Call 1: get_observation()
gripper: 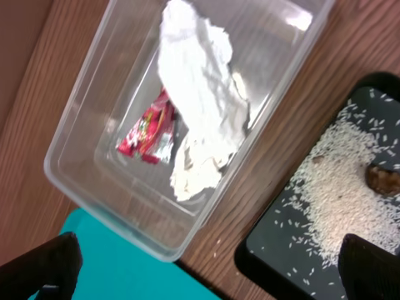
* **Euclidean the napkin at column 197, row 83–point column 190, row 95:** 1.9 centimetres
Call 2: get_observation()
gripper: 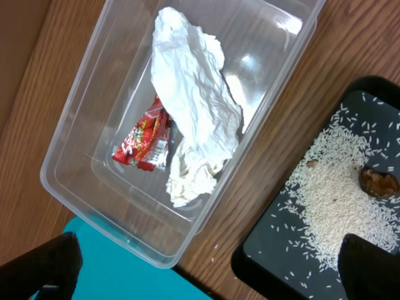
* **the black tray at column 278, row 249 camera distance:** 34.2 centimetres
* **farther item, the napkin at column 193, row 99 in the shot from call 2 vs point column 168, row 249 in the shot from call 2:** point column 168, row 249 in the shot from call 2
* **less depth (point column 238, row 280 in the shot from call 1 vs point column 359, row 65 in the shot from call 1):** point column 359, row 65 in the shot from call 1
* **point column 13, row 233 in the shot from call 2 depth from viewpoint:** 47.3 centimetres
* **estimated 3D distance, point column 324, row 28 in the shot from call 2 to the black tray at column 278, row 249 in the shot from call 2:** 27.3 centimetres
